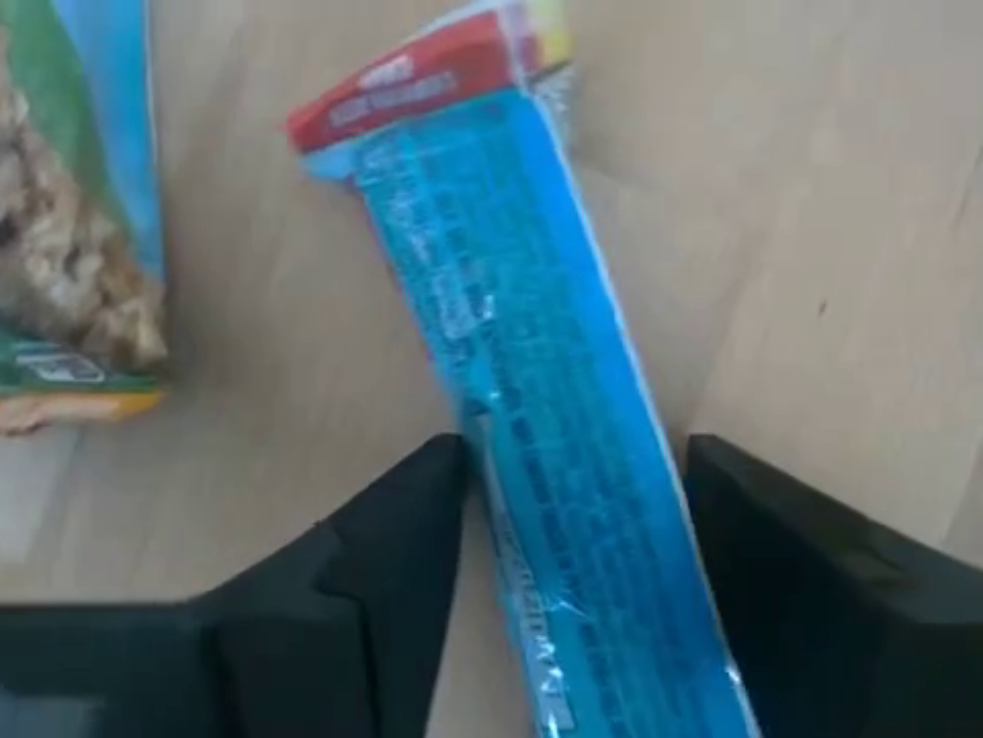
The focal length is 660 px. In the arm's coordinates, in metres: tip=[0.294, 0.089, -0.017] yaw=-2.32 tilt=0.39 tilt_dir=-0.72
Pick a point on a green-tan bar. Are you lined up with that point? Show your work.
Green-tan bar: at (35, 247)
Going straight down, the gripper lands at: (579, 482)
Gap right in the picture ≈ -0.073 m
Gap up in the picture ≈ 0.033 m
Picture right, in the arm's axes = (cos(yaw), sin(yaw)) = (cos(-2.32), sin(-2.32)) = (-0.681, -0.732)
Picture up, in the arm's axes = (-sin(yaw), cos(yaw)) = (0.732, -0.681)
Move = gap right × picture right + gap up × picture up = -0.073 × (-0.681, -0.732) + 0.033 × (0.732, -0.681) = (0.074, 0.031) m
Target = tip + move = (0.294, 0.089) + (0.074, 0.031) = (0.368, 0.120) m
Length of the move = √(0.074² + 0.031²) = 0.080 m
Lined up (within 0.02 m)? 0.080 ≥ 0.02, so no
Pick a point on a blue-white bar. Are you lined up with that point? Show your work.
Blue-white bar: at (517, 310)
Going straight down, the gripper lands at: (579, 482)
Gap right in the picture ≈ -0.010 m
Gap up in the picture ≈ 0.024 m
Picture right, in the arm's axes = (cos(yaw), sin(yaw)) = (cos(-2.32), sin(-2.32)) = (-0.681, -0.732)
Picture up, in the arm's axes = (-sin(yaw), cos(yaw)) = (0.732, -0.681)
Move = gap right × picture right + gap up × picture up = -0.010 × (-0.681, -0.732) + 0.024 × (0.732, -0.681) = (0.024, -0.009) m
Target = tip + move = (0.294, 0.089) + (0.024, -0.009) = (0.318, 0.080) m
Length of the move = √(0.024² + (-0.009)²) = 0.026 m
Lined up (within 0.02 m)? 0.026 ≥ 0.02, so no
